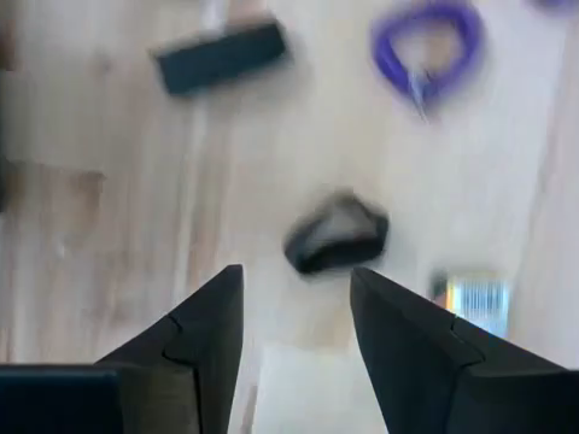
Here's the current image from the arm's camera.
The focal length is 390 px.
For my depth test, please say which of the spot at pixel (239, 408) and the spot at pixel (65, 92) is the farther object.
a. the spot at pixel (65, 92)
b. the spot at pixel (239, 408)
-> b
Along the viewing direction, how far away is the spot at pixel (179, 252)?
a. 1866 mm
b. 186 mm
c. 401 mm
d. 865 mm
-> b
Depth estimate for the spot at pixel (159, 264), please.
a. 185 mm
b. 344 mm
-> a
